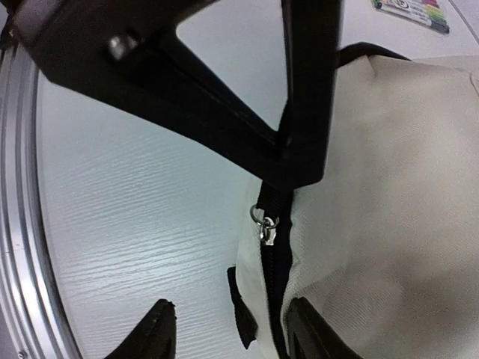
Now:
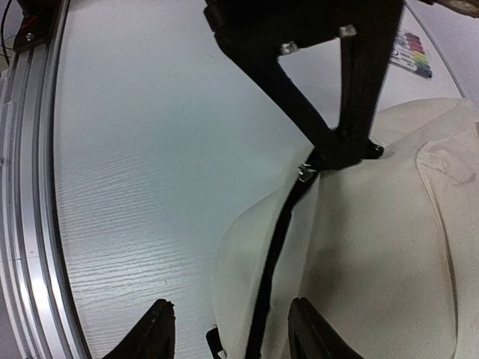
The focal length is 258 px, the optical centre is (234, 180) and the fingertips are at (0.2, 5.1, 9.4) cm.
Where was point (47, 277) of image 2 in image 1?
[34, 279]
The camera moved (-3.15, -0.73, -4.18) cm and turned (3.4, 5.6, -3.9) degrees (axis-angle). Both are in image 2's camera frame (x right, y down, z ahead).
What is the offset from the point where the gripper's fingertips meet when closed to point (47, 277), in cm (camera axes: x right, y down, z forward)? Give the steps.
Same point in image 1: (34, 279)
Lens distortion: too large to triangulate
Depth ≈ 21.2 cm
Right of the camera ≈ -19.9 cm
Down from the camera ≈ 10.4 cm
Offset = (right, down, depth) - fingertips = (-19.9, 10.4, 21.2) - (0.2, 5.1, 9.4) = (-20.1, 5.3, 11.8) cm
Is that point where the fingertips would close? no
